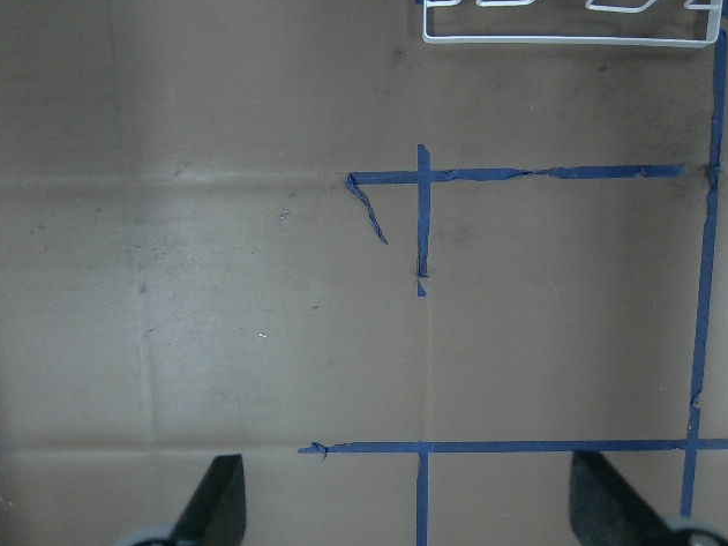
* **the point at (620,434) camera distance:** 18.8 in
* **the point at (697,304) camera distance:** 18.0 in
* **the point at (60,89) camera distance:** 17.5 in
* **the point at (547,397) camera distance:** 18.6 in
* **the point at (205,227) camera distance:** 18.1 in
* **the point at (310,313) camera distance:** 18.4 in
